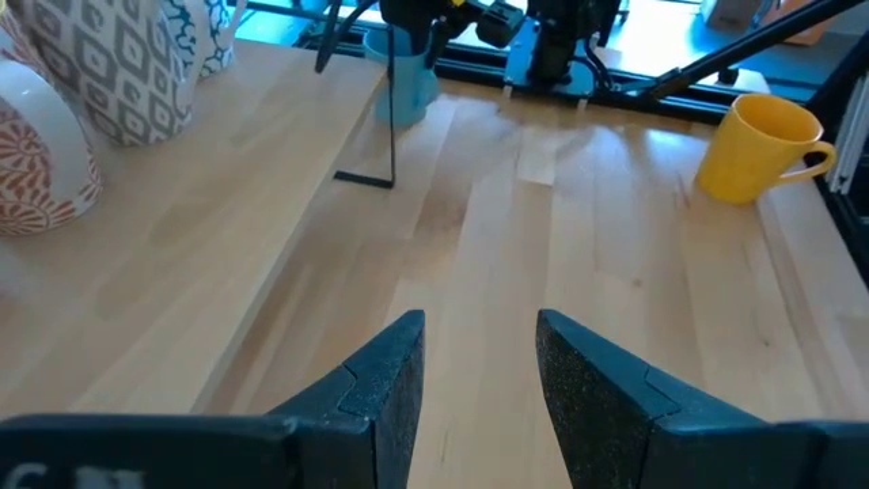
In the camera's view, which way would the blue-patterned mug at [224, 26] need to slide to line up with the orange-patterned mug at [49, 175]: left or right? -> Left
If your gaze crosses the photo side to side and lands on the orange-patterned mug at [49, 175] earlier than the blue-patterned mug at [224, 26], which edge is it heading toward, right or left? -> Right
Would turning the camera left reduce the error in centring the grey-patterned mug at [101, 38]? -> Yes
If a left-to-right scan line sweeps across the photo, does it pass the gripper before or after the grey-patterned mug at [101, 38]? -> After
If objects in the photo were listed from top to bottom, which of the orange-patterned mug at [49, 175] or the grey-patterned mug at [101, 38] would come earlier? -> The grey-patterned mug
